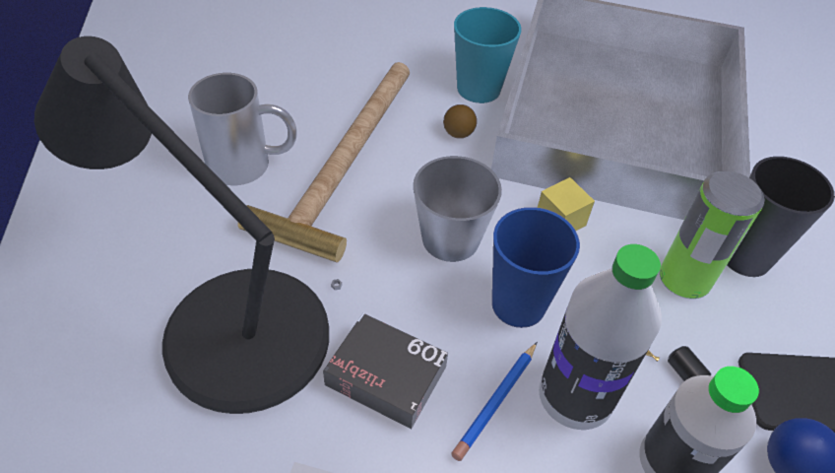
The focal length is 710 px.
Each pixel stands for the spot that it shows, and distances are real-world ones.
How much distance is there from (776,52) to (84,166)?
0.894 meters

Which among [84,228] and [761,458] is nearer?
[761,458]

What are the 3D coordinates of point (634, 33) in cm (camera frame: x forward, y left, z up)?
(95.3, -29.1, 27.1)

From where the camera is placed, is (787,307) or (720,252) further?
(787,307)

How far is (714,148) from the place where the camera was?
851mm

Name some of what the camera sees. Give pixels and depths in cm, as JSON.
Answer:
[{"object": "block", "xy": [568, 202], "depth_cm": 73.4}]

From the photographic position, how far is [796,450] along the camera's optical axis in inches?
22.10

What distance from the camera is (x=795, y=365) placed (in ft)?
2.159

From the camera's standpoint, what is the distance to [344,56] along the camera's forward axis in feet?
3.076

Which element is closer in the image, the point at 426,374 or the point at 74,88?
the point at 74,88

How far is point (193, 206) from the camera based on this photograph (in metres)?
0.760

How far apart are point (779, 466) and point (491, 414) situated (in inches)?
9.18

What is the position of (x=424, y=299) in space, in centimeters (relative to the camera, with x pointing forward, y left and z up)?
(69.7, -0.7, -6.1)

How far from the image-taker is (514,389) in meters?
0.638

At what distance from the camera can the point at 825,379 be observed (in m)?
0.649

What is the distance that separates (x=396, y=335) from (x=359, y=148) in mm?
258

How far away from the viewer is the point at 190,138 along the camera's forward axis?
32.52 inches

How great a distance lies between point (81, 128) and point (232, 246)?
22.0 centimetres
